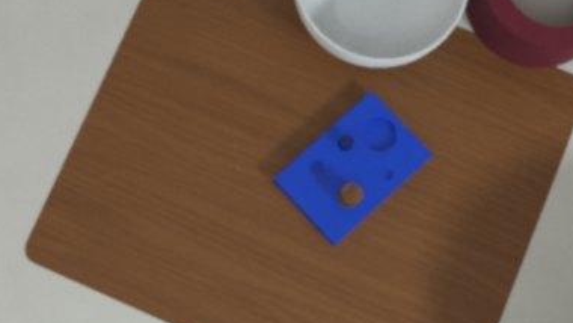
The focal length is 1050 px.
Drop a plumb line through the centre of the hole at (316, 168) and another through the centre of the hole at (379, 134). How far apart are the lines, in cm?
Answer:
5
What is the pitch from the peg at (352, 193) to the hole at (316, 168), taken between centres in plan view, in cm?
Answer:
3
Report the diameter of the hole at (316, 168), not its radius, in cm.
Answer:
1
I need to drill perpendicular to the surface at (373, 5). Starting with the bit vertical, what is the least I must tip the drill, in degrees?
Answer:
0
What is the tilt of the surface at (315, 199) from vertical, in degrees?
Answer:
90
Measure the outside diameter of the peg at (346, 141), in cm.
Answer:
1
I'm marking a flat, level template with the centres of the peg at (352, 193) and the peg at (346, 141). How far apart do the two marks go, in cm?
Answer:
4
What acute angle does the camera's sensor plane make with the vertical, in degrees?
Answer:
78
